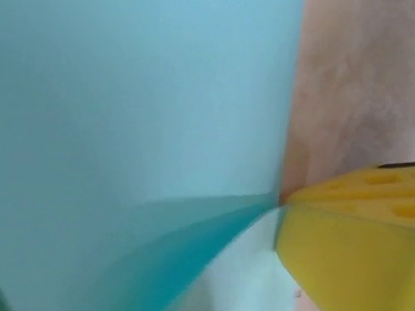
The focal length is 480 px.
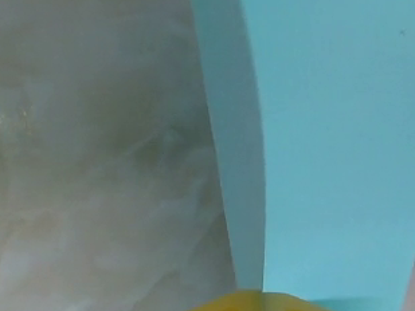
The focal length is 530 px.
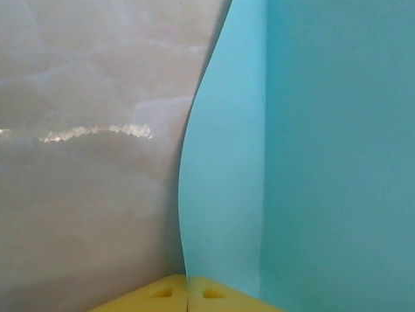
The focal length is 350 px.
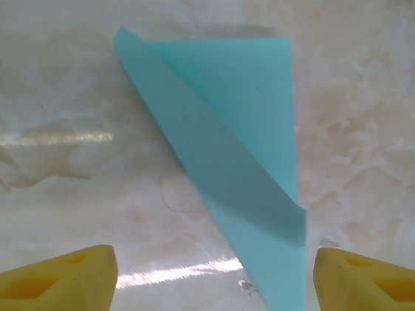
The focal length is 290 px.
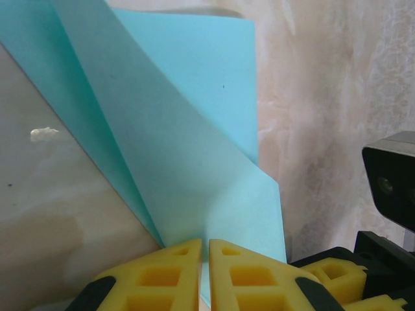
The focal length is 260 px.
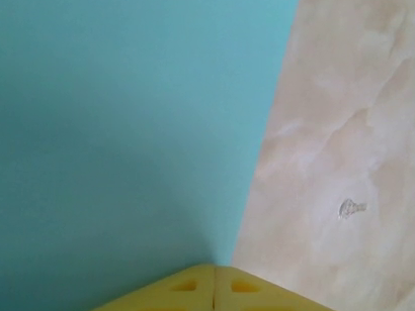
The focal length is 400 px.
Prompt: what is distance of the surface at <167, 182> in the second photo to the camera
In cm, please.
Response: 16.0

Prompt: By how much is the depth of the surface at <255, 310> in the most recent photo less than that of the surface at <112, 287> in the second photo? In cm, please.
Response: 8.1

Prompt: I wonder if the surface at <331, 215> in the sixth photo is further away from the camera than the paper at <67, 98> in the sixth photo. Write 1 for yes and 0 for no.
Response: 1

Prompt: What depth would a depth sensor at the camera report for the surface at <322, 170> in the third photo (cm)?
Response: 10.0

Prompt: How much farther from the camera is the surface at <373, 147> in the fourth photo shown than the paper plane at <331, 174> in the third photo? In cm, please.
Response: 7.2

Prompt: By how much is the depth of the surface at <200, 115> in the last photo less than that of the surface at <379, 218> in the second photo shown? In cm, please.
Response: 3.0

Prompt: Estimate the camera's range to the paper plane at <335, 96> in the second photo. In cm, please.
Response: 10.4

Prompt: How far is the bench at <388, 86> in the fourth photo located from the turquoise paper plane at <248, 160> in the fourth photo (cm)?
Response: 9.8

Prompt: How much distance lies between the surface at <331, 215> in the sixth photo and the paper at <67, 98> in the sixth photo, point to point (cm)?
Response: 8.4

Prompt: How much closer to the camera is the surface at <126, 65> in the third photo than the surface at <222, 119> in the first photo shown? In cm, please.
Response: 2.8

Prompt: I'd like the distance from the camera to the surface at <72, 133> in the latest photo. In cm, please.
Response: 6.7

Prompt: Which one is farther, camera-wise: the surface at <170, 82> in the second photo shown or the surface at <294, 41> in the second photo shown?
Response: surface at <170, 82> in the second photo shown

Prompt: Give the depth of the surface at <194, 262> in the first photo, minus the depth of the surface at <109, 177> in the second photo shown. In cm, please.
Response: -4.2

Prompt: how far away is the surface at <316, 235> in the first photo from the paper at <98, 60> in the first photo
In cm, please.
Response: 6.4

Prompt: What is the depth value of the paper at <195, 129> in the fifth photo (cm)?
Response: 8.4

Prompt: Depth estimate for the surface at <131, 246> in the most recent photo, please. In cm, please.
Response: 8.0

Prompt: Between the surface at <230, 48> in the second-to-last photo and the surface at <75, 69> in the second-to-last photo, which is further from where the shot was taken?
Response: surface at <230, 48> in the second-to-last photo

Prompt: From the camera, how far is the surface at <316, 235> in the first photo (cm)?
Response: 11.1

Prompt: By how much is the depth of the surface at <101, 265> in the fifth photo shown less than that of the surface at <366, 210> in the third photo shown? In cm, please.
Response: 2.3

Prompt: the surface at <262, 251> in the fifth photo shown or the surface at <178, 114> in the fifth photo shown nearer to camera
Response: surface at <178, 114> in the fifth photo shown

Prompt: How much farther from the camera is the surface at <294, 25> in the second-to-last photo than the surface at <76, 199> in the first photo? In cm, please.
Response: 4.6

